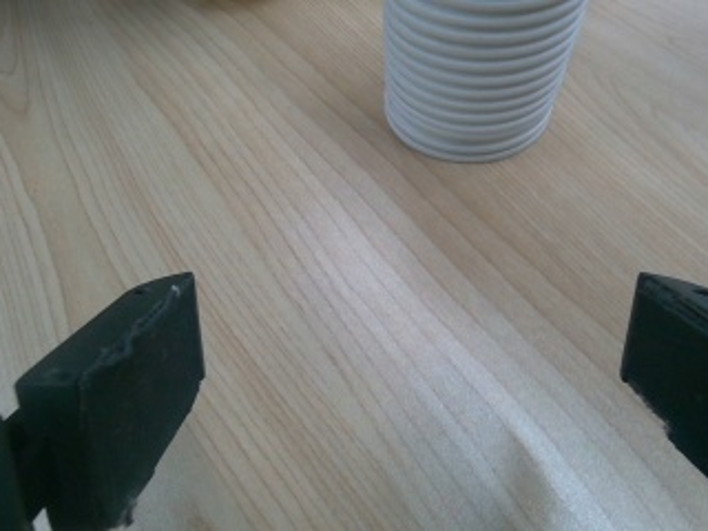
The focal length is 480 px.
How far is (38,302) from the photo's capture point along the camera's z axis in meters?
0.175

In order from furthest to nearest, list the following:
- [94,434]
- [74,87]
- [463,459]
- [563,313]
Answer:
[74,87]
[563,313]
[463,459]
[94,434]

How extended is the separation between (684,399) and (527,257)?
0.312 feet

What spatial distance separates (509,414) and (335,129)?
139mm

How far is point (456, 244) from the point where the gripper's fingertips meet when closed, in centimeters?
6.9

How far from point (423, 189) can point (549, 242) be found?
0.052 meters

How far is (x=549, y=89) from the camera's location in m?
0.179

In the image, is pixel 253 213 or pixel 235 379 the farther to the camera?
pixel 253 213

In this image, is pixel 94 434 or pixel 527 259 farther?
pixel 527 259

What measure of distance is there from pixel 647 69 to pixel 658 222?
0.308 feet

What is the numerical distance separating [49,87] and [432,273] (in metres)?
0.220

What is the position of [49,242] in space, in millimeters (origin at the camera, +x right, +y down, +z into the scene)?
(-119, -9, 190)

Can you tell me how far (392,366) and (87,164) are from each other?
0.531 feet

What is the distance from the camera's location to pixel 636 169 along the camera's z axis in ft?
0.615

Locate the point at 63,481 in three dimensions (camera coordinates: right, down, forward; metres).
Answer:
(-0.037, 0.027, 0.062)

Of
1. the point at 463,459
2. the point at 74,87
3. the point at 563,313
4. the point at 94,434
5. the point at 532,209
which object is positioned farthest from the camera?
the point at 74,87

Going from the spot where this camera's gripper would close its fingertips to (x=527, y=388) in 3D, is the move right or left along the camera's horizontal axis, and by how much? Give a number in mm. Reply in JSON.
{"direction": "right", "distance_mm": 40}

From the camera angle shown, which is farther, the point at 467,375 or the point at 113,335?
the point at 467,375

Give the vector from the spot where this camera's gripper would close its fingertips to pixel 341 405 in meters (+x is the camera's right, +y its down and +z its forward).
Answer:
(-0.016, 0.036, 0.033)

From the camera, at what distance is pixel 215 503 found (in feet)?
0.437

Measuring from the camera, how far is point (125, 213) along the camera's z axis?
19.5cm

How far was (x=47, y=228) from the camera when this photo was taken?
19.4 centimetres

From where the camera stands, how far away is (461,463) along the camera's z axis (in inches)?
5.25

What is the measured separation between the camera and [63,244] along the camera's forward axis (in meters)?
0.189

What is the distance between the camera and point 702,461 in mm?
74

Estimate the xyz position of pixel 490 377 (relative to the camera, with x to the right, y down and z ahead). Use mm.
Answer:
(42, 34, 146)

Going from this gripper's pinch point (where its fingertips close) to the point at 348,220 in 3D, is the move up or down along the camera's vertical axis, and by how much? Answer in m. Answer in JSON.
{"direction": "up", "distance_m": 0.024}
